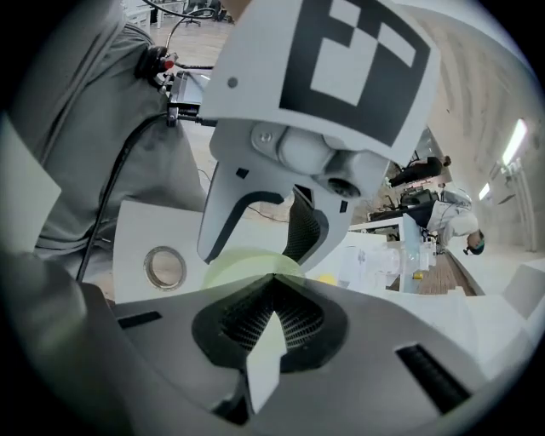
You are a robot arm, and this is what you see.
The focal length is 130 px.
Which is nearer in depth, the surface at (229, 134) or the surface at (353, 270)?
Looks like the surface at (229, 134).
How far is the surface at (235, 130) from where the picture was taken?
Its depth is about 7.3 cm.
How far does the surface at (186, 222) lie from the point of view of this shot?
It's roughly 17.8 cm from the lens.
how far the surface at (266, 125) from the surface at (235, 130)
Estimated: 2.1 cm.
